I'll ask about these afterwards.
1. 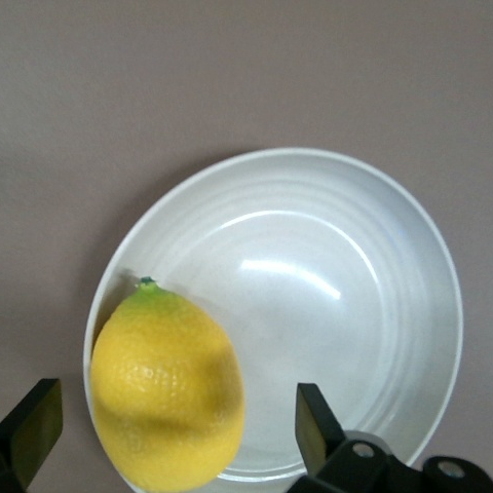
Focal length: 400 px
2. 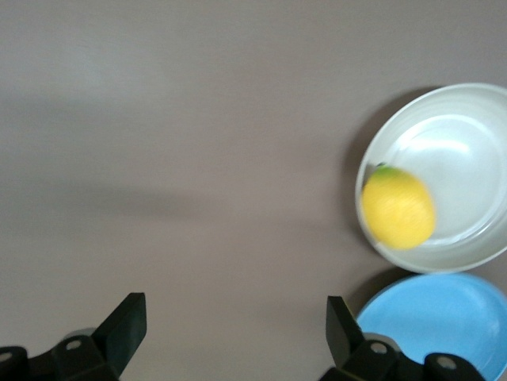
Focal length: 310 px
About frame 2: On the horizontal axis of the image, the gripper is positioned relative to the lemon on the left.
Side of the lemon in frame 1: left.
